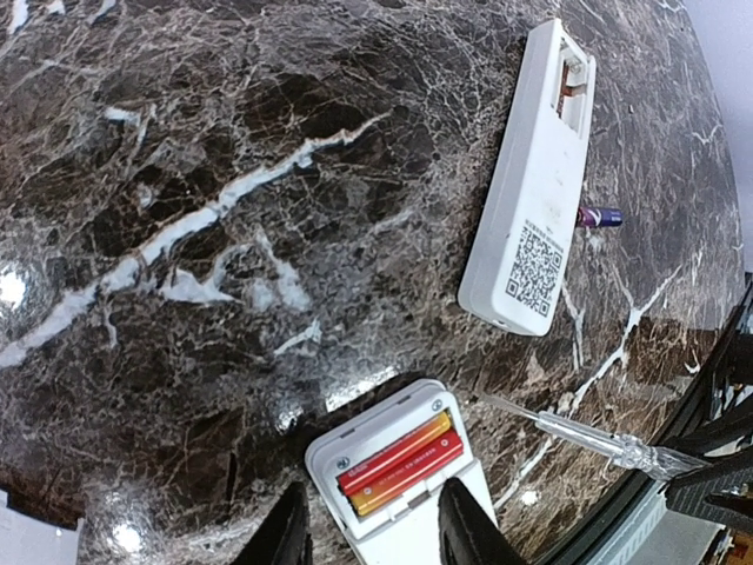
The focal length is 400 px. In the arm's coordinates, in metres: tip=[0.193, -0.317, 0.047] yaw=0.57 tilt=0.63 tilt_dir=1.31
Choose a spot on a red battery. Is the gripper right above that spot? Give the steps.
Red battery: pixel (365, 473)
Where the gripper would land: (341, 466)
Offset right in the image: about 0.008 m
Offset up in the image: about -0.004 m
Image right, in the arm's axes = (cos(yaw), sin(yaw)) = (cos(0.57), sin(0.57)) = (0.842, 0.540)
Image up, in the arm's axes = (-sin(yaw), cos(yaw)) = (-0.540, 0.842)
Move = offset right * image right + offset up * image up = 0.008 * (0.842, 0.540) + (-0.004) * (-0.540, 0.842) = (0.009, 0.001) m
Goal = tip + move = (0.193, -0.317) + (0.009, 0.001) = (0.202, -0.316) m
Length of the move = sqrt(0.009^2 + 0.001^2) = 0.009 m
Lined up (within 0.02 m)? 0.009 < 0.02, so yes
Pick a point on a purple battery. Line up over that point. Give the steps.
Purple battery: pixel (590, 217)
Where the gripper would land: (341, 466)
Offset right in the image: about 0.132 m
Offset up in the image: about 0.083 m
Image right, in the arm's axes = (cos(yaw), sin(yaw)) = (cos(0.57), sin(0.57)) = (0.842, 0.540)
Image up, in the arm's axes = (-sin(yaw), cos(yaw)) = (-0.540, 0.842)
Move = offset right * image right + offset up * image up = 0.132 * (0.842, 0.540) + 0.083 * (-0.540, 0.842) = (0.066, 0.141) m
Goal = tip + move = (0.193, -0.317) + (0.066, 0.141) = (0.259, -0.176) m
Length of the move = sqrt(0.066^2 + 0.141^2) = 0.156 m
Already lined up (within 0.02 m)? 0.156 >= 0.02, so no
